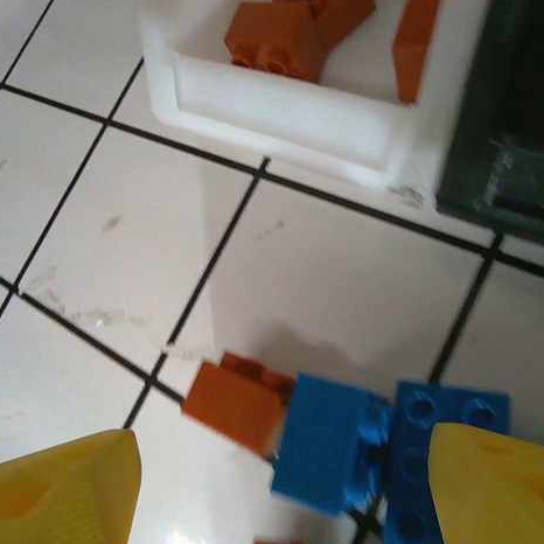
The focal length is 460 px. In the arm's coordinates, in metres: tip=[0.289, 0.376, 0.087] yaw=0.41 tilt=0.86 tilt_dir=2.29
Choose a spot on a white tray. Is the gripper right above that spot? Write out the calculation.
White tray: pixel (343, 127)
Spot straight below the gripper: (317, 450)
Offset right in the image ≈ 0.013 m
Offset up in the image ≈ 0.097 m
Image right, in the arm's axes = (cos(yaw), sin(yaw)) = (cos(0.41), sin(0.41)) = (0.917, 0.399)
Image up, in the arm's axes = (-sin(yaw), cos(yaw)) = (-0.399, 0.917)
Move = offset right × image right + offset up × image up = 0.013 × (0.917, 0.399) + 0.097 × (-0.399, 0.917) = (-0.027, 0.094) m
Target = tip + move = (0.289, 0.376) + (-0.027, 0.094) = (0.262, 0.470) m
Distance to move = √((-0.027)² + 0.094²) = 0.098 m
Lined up (within 0.02 m)? 0.098 ≥ 0.02, so no
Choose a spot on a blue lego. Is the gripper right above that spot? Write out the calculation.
Blue lego: pixel (335, 437)
Spot straight below the gripper: (317, 450)
Offset right in the image ≈ 0.005 m
Offset up in the image ≈ 0.003 m
Image right, in the arm's axes = (cos(yaw), sin(yaw)) = (cos(0.41), sin(0.41)) = (0.917, 0.399)
Image up, in the arm's axes = (-sin(yaw), cos(yaw)) = (-0.399, 0.917)
Move = offset right × image right + offset up × image up = 0.005 × (0.917, 0.399) + 0.003 × (-0.399, 0.917) = (0.003, 0.005) m
Target = tip + move = (0.289, 0.376) + (0.003, 0.005) = (0.292, 0.381) m
Distance to move = √(0.003² + 0.005²) = 0.006 m
Lined up (within 0.02 m)? 0.006 < 0.02, so yes
